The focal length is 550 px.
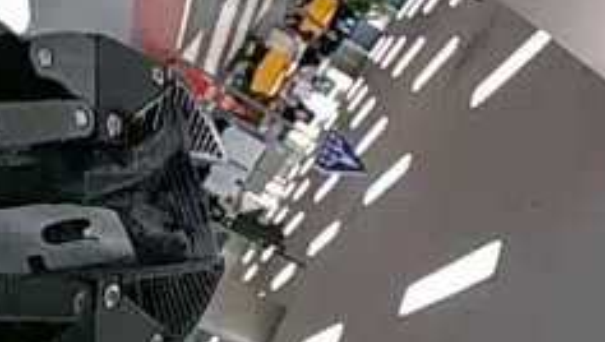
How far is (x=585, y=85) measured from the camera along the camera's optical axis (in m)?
3.466

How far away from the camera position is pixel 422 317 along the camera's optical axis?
12.559ft

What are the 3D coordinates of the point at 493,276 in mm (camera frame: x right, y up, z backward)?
(1175, -651, -3229)

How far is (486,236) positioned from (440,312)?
2.014 ft

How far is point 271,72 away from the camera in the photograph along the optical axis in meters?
8.854

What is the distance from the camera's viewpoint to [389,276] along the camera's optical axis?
16.144 feet

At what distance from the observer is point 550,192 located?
3.144 metres

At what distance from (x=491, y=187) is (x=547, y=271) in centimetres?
132.8

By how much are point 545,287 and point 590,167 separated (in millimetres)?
752

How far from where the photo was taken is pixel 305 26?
1027.1 cm

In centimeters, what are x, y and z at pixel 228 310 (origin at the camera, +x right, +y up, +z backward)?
(-96.2, -187.4, -756.6)

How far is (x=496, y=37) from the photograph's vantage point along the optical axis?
19.571 feet

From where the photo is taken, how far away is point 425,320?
3780 mm

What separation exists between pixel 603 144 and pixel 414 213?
2.510 meters

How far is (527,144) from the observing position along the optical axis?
3.819 meters

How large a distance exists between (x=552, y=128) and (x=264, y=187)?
691.9 centimetres

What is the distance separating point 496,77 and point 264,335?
446.5 cm

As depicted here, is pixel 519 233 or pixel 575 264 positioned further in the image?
pixel 519 233

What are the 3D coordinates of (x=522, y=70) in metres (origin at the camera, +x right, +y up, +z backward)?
(1.954, 0.909, -4.740)
